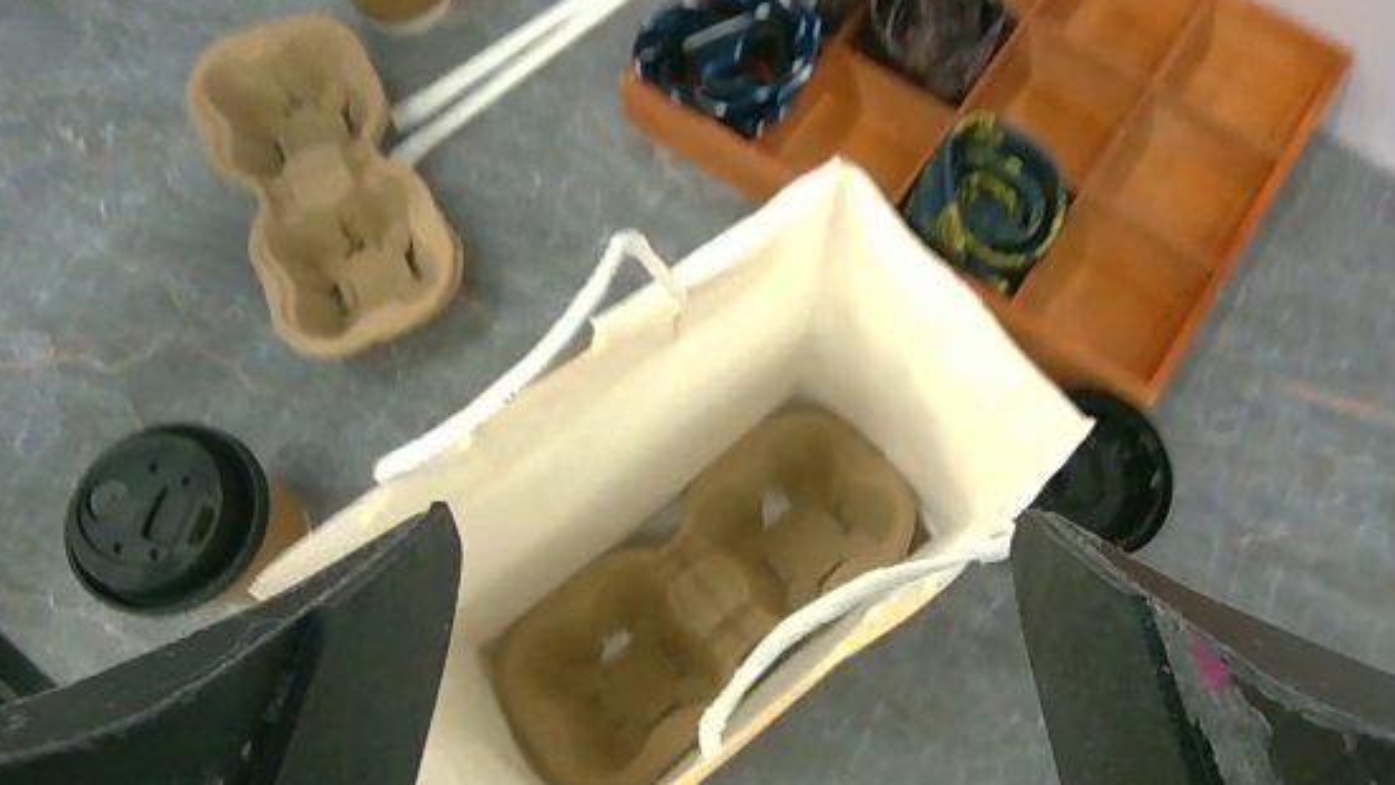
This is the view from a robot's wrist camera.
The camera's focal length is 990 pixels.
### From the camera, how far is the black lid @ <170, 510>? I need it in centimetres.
43.9 cm

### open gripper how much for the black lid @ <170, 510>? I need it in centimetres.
8.6 cm

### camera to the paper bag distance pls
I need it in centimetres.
39.4 cm

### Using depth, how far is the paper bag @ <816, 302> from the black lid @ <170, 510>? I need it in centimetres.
30.2 cm

